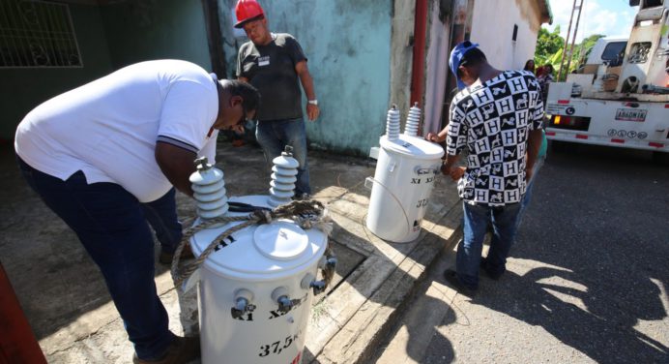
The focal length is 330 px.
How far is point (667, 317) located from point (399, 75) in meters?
3.33

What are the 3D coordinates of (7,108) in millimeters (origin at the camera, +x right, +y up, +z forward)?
(-6128, 1367, 6270)

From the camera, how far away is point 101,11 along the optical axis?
23.8 ft

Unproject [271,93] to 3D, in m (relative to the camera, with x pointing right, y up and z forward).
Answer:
(-0.59, 0.82, 3.12)

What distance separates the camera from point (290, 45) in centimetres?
309

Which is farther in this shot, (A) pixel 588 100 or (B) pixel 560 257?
(A) pixel 588 100

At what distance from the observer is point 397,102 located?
436 centimetres

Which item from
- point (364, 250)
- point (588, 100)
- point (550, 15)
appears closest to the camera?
point (364, 250)

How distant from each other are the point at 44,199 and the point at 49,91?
23.8 feet

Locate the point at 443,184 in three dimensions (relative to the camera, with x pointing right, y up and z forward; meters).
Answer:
(1.39, -0.03, 4.29)

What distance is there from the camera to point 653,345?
211cm

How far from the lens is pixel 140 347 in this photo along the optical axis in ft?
5.29

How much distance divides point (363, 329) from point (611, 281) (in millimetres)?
2155

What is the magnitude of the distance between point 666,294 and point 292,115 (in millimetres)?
3353

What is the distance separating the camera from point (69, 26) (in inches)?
273

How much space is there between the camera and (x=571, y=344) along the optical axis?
212 centimetres

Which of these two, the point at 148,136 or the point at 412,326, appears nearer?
the point at 148,136

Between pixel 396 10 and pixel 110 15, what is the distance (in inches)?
255

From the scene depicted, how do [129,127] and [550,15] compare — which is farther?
[550,15]

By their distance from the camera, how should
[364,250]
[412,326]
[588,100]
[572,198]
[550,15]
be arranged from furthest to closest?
[550,15] → [588,100] → [572,198] → [364,250] → [412,326]

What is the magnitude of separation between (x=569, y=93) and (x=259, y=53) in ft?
17.0

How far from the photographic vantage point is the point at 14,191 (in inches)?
158

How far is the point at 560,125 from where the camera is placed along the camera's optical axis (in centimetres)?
577
